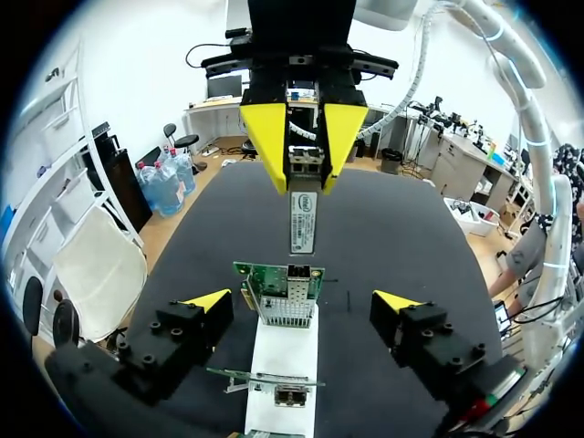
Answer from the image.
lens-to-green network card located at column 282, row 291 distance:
0.155 m
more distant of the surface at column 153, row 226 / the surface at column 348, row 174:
the surface at column 153, row 226
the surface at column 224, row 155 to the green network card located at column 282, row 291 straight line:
2.618 m
